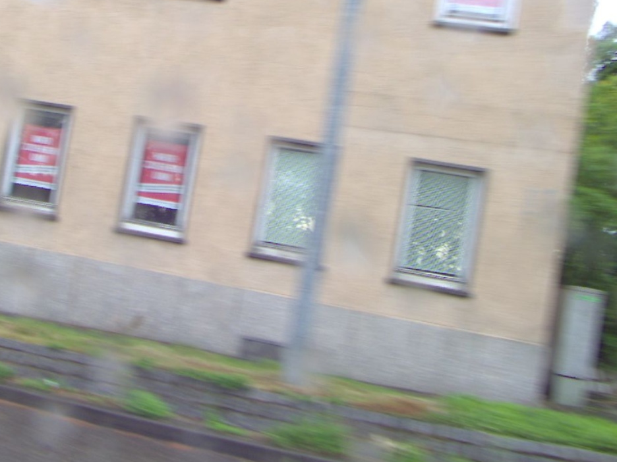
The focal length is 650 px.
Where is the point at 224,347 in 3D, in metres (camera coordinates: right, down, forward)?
(-1.09, 1.45, 8.32)

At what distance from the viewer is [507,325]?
27.5 feet

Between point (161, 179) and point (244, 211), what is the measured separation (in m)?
1.25

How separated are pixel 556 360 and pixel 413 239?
257cm

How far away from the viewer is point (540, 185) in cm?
845

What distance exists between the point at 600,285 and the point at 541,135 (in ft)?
9.18

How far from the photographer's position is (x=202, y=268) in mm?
8401

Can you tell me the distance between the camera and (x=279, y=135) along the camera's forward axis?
8.48 m

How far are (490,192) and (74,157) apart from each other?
538cm

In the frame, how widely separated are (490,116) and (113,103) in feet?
15.8

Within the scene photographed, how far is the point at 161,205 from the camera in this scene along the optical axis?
8.60 metres

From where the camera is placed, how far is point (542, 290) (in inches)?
331

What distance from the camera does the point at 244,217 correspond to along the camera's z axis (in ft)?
27.7

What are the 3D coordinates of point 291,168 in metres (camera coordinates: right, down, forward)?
(-0.25, -0.78, 8.56)

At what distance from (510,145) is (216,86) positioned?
3709 mm

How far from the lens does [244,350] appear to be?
8.35 meters

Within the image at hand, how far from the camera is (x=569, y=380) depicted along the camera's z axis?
9.08m

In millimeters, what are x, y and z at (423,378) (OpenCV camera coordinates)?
(1364, 1732, 8322)
